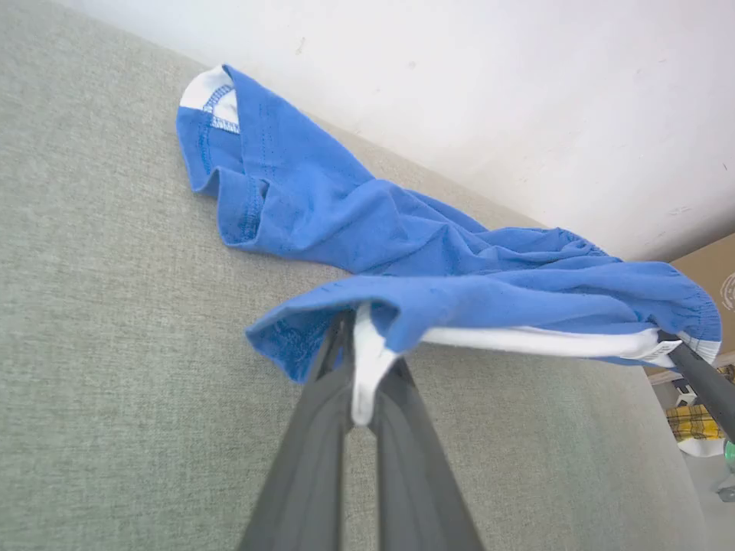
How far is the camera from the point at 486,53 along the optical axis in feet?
1.433

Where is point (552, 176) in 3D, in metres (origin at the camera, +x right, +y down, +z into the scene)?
(0.324, -0.174, 0.650)

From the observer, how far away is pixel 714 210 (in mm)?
824

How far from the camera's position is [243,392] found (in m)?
0.173

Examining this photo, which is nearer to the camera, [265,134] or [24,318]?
[24,318]

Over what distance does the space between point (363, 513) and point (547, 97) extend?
1.782ft

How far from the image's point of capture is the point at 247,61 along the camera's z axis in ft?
1.347

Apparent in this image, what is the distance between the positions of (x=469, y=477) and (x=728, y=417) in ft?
0.539

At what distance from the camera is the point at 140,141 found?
8.23 inches

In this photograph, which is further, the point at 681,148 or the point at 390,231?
the point at 681,148

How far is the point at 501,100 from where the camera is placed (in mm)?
499

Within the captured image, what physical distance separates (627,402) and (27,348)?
1.671ft

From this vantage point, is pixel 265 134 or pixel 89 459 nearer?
pixel 89 459

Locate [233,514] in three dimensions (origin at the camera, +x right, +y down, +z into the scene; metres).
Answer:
(-0.054, 0.096, 0.151)

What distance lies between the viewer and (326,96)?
1.513 ft

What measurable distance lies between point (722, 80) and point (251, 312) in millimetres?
725

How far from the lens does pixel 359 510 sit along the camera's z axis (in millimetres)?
181

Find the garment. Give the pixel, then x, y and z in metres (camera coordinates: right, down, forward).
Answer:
[421, 261], at (0.037, -0.010, 0.262)
